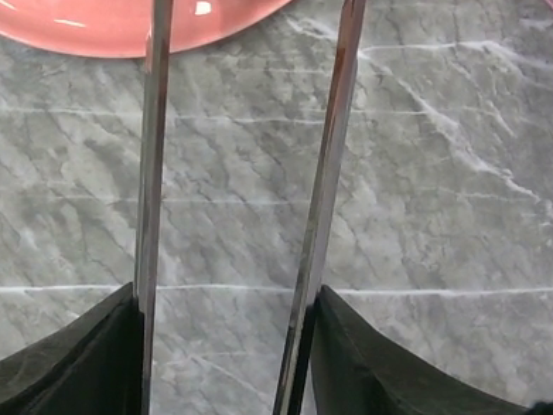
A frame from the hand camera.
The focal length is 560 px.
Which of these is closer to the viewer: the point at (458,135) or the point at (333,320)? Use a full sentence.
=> From the camera's viewpoint, the closer of the point at (458,135) and the point at (333,320) is the point at (333,320).
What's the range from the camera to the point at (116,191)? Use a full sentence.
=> Looking through the camera, the point at (116,191) is about 22.7 cm away.
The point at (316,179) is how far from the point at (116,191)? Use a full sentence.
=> The point at (116,191) and the point at (316,179) sit about 8.2 cm from each other.
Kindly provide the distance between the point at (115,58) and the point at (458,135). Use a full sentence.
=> distance from the point at (115,58) to the point at (458,135) is roughly 14.1 cm
